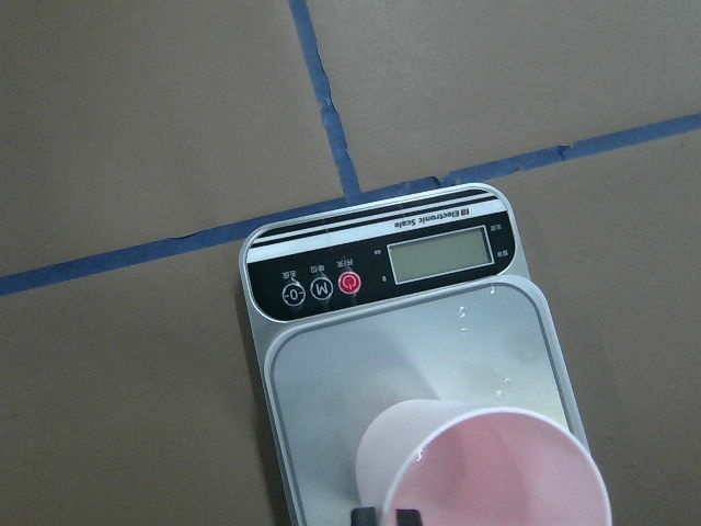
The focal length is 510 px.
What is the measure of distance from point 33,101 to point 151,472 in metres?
0.211

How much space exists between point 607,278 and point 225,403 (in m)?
0.229

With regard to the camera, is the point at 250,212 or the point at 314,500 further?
the point at 250,212

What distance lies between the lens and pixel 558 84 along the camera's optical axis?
1.017 feet

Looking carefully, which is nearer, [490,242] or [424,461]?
[424,461]

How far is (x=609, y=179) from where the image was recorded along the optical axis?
1.006 ft

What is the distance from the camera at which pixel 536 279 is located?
295 mm

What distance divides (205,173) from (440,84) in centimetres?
14.7

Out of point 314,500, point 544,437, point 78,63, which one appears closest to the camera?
point 544,437

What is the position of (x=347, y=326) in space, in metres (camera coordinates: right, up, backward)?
(-0.002, -0.030, -0.251)

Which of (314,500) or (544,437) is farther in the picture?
(314,500)

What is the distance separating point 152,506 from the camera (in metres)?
0.262

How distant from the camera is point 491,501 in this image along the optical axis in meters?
0.230

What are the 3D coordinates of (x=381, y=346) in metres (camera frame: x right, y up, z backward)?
(0.015, -0.040, -0.251)

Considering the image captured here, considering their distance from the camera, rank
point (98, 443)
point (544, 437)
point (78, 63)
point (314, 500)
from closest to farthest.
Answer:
point (544, 437), point (314, 500), point (98, 443), point (78, 63)

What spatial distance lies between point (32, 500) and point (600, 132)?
37.6 centimetres

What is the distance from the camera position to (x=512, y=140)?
30.3 centimetres

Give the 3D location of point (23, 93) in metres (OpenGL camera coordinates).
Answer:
(-0.181, 0.095, -0.280)

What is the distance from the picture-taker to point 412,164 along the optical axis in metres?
0.296

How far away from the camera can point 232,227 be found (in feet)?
0.926

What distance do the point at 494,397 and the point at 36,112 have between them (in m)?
0.288

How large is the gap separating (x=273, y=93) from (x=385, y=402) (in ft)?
0.598

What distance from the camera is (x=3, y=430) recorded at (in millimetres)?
259
